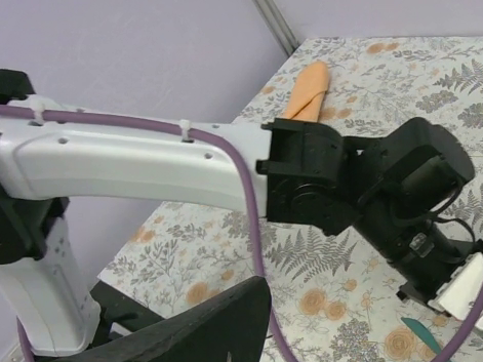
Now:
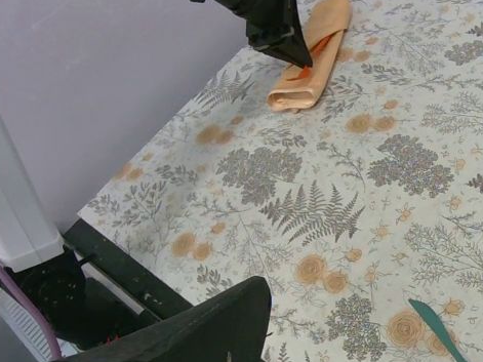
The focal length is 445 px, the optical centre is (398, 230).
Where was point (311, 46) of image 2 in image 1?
[298, 109]
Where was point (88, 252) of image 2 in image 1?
[110, 310]
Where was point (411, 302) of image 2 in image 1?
[403, 319]
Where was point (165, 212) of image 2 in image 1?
[178, 267]
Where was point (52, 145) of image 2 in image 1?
[74, 216]
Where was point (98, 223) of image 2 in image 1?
[118, 282]
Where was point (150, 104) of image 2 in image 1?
hidden
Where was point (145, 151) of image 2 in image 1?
[155, 214]
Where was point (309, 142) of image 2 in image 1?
hidden
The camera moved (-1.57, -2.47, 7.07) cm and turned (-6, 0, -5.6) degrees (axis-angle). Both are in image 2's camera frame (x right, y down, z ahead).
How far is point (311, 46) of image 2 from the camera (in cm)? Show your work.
Same point in image 1: (298, 109)
Lens distortion: small
Corrected for the turn = (298, 109) rotated by (6, 0, 5.6) degrees = (309, 48)
Parallax in x = 309 - 311 = -2 px, too small to triangulate
Depth by eye ≈ 75.4 cm
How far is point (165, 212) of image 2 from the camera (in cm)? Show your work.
Same point in image 1: (178, 267)
Lens distortion: small
Corrected for the turn = (178, 267) rotated by (6, 0, 5.6) degrees = (178, 199)
Parallax in x = 178 - 165 = 13 px
Pixels from centre = 178 - 398 = -220 px
Depth = (focal length × move right - pixels from centre × move ahead) / parallax = (445 × (-1.57) - (-220) × 7.07) / 13 = (-698.65 - (-1555.4)) / 13 = 856.75 / 13 = 65.9 cm
